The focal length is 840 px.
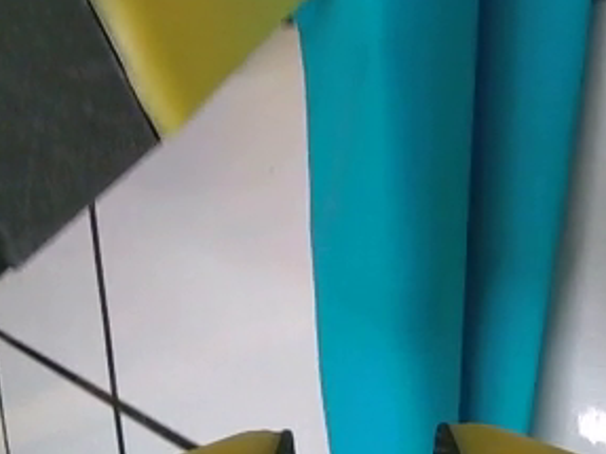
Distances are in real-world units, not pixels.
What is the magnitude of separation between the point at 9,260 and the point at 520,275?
75 millimetres

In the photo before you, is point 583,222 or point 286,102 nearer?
point 583,222

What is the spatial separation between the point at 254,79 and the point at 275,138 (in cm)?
1.2

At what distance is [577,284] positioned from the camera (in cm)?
11.2

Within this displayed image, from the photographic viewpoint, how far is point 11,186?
0.396 ft

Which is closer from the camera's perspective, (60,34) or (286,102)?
(60,34)

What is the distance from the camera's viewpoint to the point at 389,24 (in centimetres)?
10.6

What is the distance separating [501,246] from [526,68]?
0.083 ft

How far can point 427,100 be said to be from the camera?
108mm

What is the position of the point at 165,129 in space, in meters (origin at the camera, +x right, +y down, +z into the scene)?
(-0.019, -0.014, 0.116)

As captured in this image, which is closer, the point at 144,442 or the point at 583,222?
the point at 583,222

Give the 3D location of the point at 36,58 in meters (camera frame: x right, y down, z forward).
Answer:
(-0.035, -0.022, 0.111)

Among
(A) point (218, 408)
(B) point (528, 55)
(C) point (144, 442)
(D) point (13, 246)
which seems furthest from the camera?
(C) point (144, 442)

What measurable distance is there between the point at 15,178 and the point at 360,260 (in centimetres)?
5.1

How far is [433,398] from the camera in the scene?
12.3 cm

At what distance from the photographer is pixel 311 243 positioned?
0.145m

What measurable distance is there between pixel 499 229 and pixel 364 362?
0.103 ft

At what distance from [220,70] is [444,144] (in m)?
0.034

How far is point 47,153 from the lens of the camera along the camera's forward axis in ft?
0.387

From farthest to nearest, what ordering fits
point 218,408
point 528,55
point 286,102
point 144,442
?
point 144,442 → point 218,408 → point 286,102 → point 528,55

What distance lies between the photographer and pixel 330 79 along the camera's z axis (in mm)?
128

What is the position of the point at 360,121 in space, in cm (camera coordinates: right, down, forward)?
(0.8, -1.5, 11.8)

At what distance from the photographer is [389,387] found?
0.126 metres
